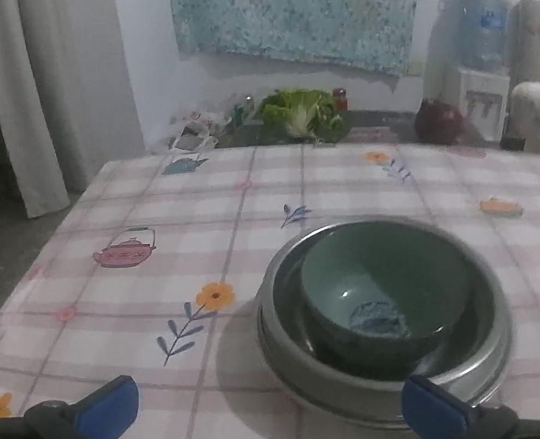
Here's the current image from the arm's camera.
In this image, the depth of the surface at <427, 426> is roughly 10.4 cm.
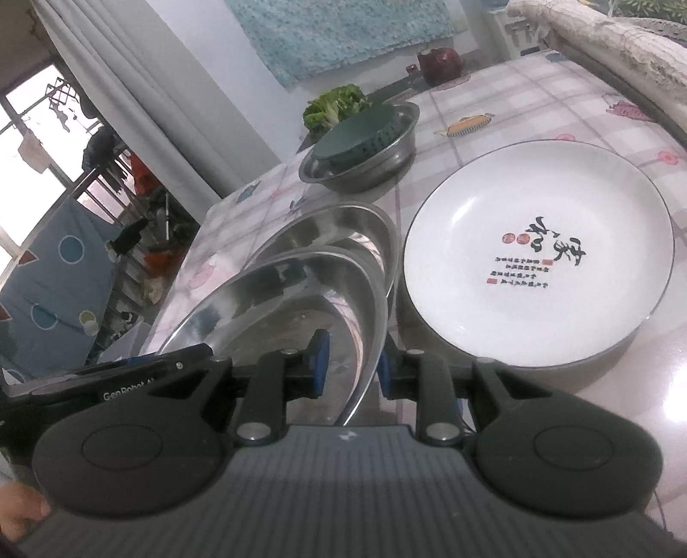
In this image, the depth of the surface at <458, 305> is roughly 19.1 cm.
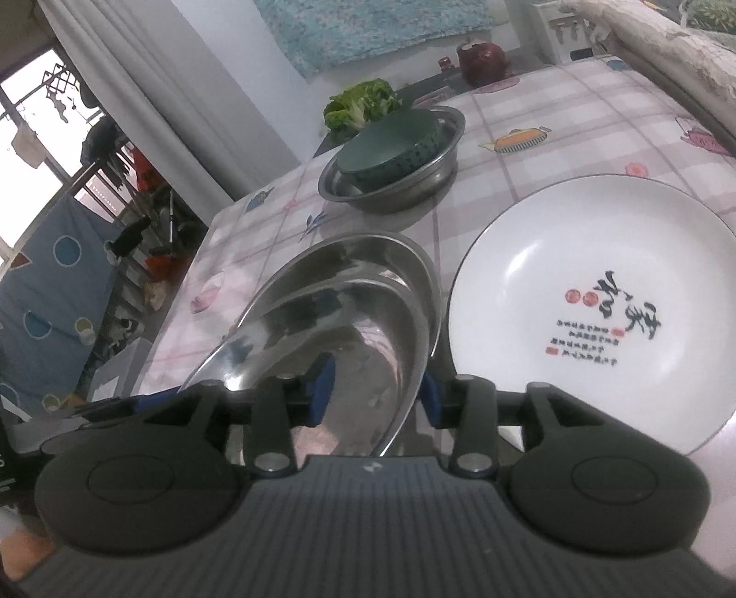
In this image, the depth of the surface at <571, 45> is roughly 126.7 cm.
